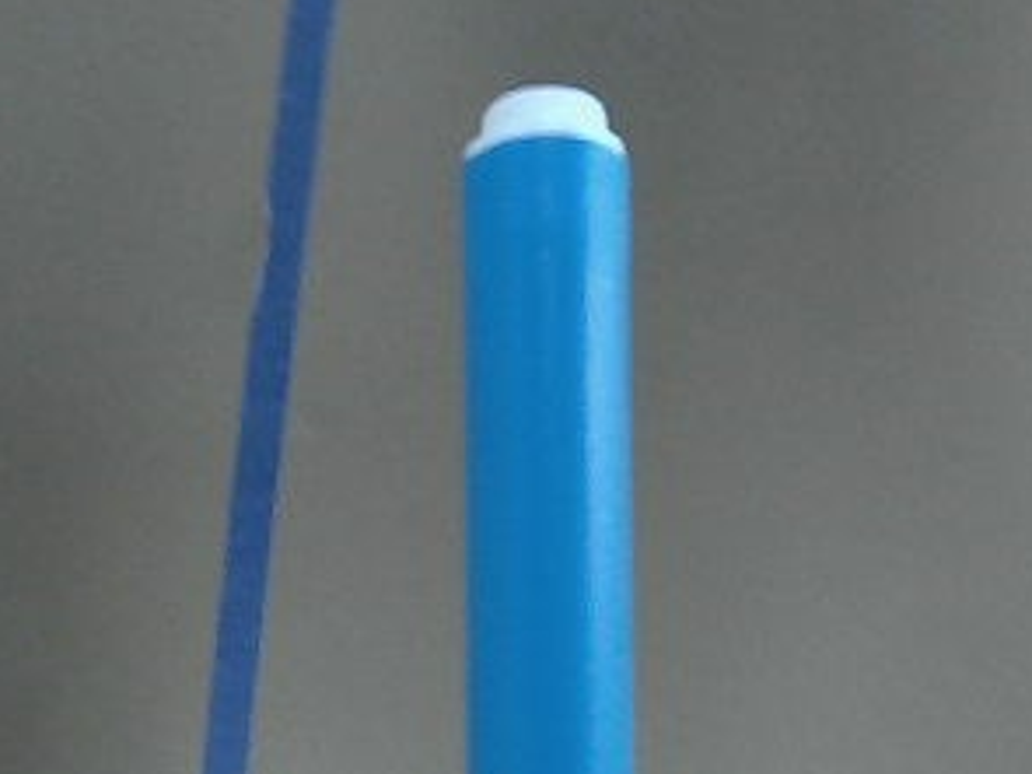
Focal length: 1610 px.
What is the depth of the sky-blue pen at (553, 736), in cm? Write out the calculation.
Physical span ≈ 1.4 cm
Endpoints: (468, 737), (629, 736)
Apparent span = √((629 - 468)² + (737 - 736)²) = 161 px
Distance from the camera = focal length · physical span / apparent span = 1610 · 1.4 / 161 = 14.0 cm
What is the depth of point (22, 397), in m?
0.363
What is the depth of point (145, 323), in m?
0.361
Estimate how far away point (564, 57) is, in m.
0.355
